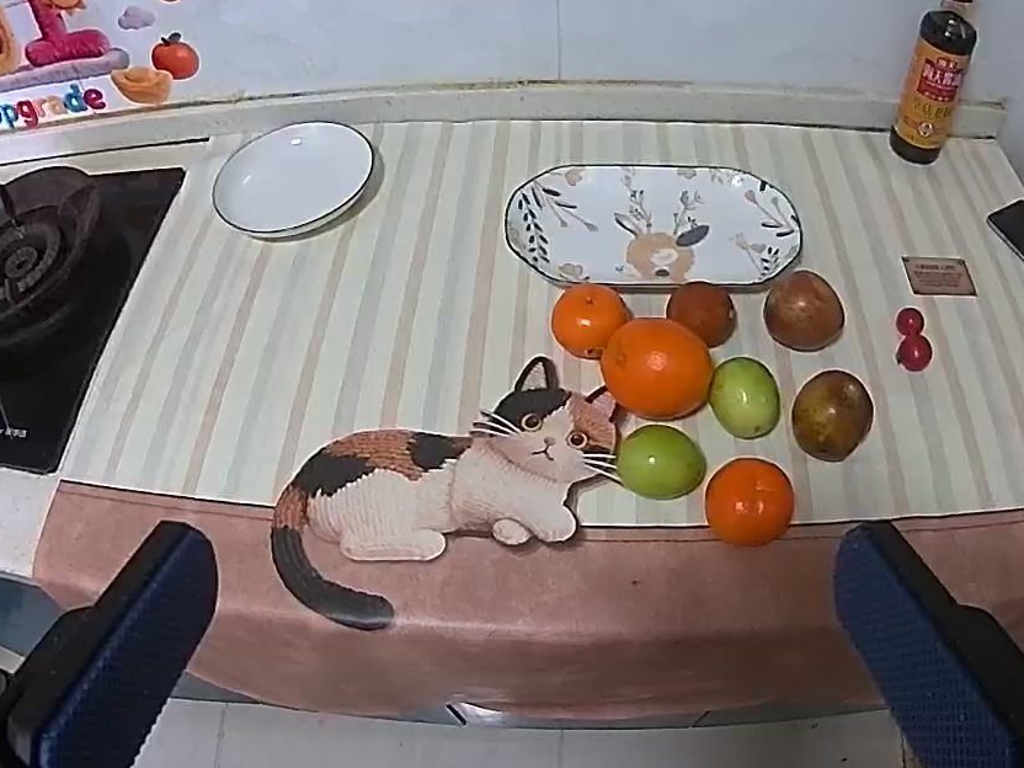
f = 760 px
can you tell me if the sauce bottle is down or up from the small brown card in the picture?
Up
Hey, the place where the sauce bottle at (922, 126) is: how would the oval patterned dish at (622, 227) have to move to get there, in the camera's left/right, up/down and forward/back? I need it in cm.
33.9 centimeters to the right / 12.0 centimeters up / 1.6 centimeters forward
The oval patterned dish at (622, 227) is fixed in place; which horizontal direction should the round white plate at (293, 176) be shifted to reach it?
Right
